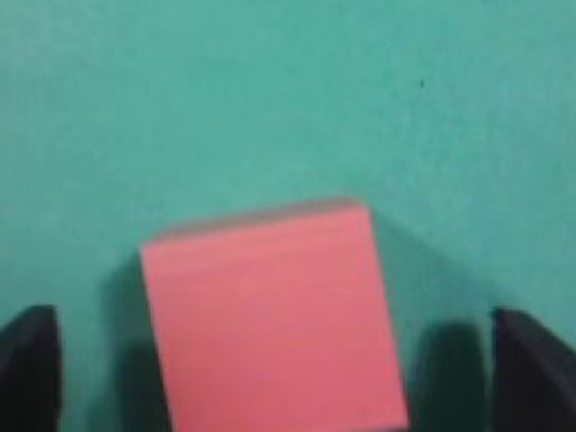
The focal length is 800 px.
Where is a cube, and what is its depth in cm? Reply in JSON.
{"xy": [270, 329], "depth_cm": 11.0}
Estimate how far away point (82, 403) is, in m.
0.138
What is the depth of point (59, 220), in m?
0.137
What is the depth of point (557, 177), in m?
0.137
